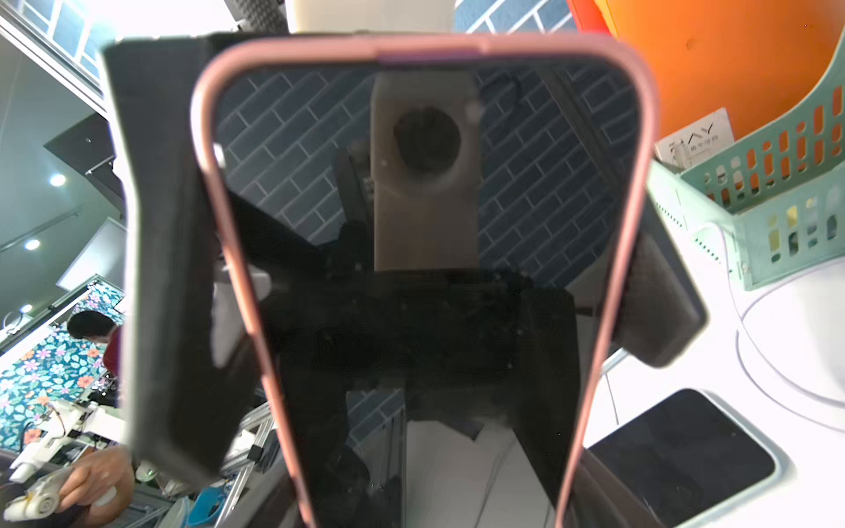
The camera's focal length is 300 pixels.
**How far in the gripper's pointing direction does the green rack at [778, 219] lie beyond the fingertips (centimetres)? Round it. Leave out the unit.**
17

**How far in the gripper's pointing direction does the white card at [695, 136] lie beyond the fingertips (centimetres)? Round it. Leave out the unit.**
28

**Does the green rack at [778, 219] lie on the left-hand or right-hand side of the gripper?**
right

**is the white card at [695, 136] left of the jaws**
no

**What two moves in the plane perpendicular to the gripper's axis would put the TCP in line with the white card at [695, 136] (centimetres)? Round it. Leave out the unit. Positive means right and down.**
(28, -7)

